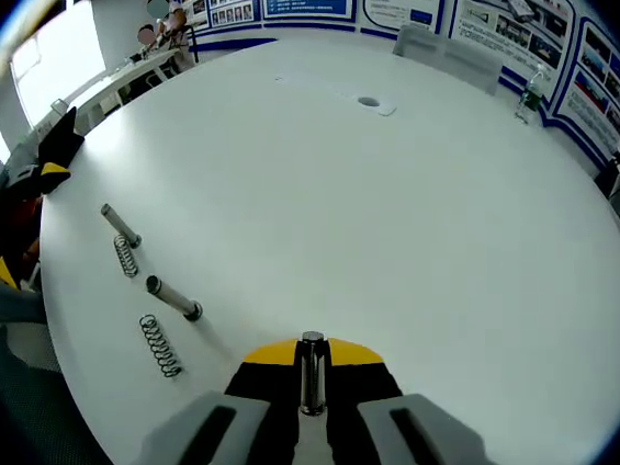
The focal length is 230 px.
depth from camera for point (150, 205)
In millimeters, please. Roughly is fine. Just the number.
220
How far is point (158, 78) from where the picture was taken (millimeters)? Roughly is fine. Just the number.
1411
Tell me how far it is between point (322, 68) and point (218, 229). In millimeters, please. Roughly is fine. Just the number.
497
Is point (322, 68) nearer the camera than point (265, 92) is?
no
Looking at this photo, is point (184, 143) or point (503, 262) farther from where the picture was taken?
point (184, 143)
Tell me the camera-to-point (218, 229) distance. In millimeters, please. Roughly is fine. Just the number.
200
